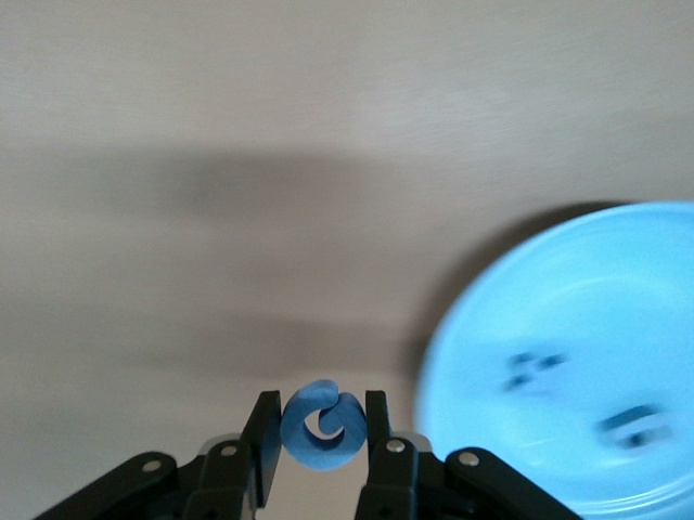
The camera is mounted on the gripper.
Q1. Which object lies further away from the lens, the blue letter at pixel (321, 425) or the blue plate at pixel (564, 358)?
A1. The blue plate, by depth.

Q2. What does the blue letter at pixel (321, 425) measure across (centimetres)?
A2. Maybe 2.9 centimetres.

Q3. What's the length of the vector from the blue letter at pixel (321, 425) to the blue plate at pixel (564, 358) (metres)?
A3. That's roughly 0.143 metres.

